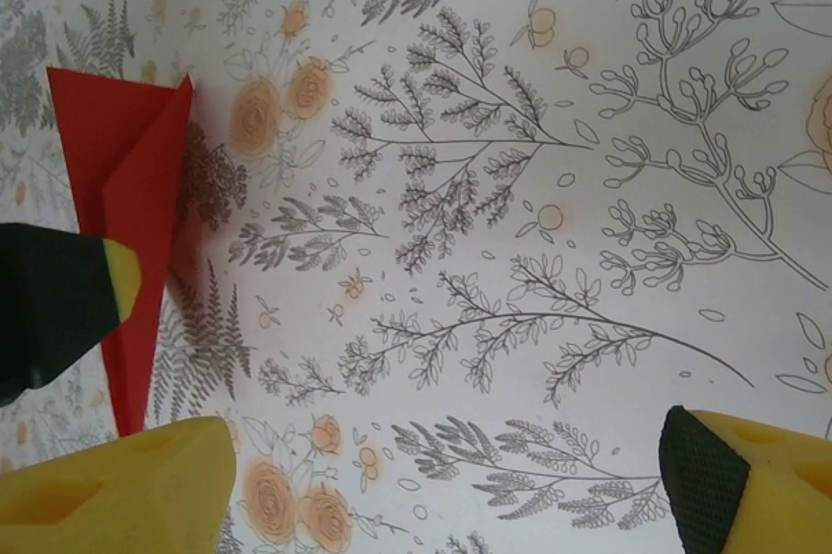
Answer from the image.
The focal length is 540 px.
Query: How far off are the gripper fingertips from the red paper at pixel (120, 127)? Use a full sentence.
Result: The gap between the jaw tips and the red paper is about 260 millimetres.
